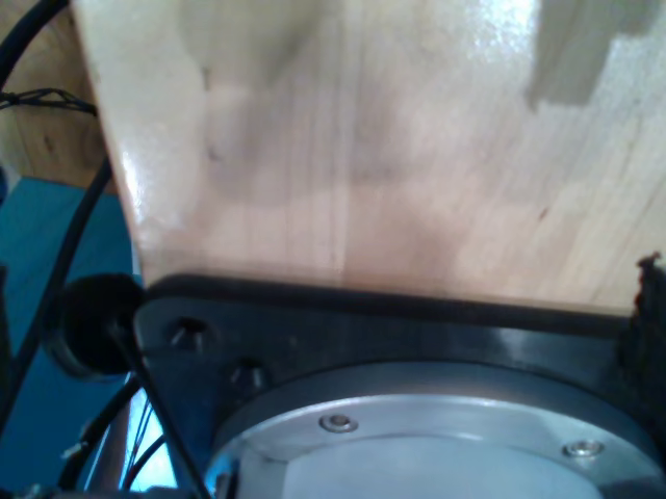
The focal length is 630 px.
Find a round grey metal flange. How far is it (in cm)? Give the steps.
Location: (440, 428)
Opposite edges: (218, 431), (641, 429)
Size in the image = √((641 - 218)² + (431 - 429)²) = 423 px
Physical size ≈ 9.5 cm
Depth = focal length · physical size / size in the image = 630 · 9.5 / 423 = 14.1 cm
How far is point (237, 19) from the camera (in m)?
0.09
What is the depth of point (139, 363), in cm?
14.8
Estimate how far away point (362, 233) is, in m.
0.12
